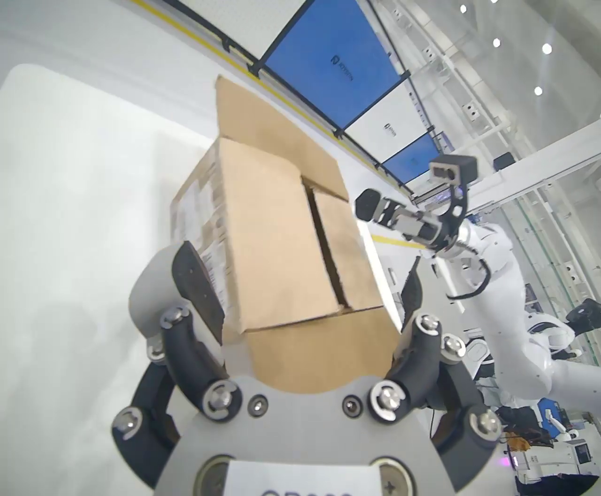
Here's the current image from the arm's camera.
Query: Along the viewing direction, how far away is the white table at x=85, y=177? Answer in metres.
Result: The camera is 0.285 m from the white table at x=85, y=177.
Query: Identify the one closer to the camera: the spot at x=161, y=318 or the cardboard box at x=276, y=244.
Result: It's the spot at x=161, y=318.
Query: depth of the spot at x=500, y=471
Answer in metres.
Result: Estimated at 2.660 m.
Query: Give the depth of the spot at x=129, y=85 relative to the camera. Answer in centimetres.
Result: 107.3 cm, roughly.
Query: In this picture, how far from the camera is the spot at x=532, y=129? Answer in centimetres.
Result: I'd say 446.1 cm.
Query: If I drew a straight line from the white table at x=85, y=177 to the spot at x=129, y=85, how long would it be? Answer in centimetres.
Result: I'd say 123.8 cm.
